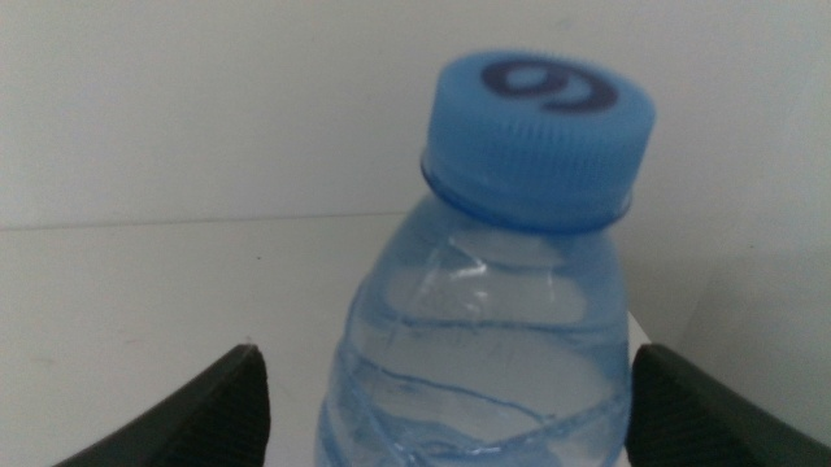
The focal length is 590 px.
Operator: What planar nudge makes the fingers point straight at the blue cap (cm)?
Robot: Right 6.3 cm and up 1.4 cm
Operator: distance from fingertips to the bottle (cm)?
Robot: 25.7 cm
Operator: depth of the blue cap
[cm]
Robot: 33.3 cm
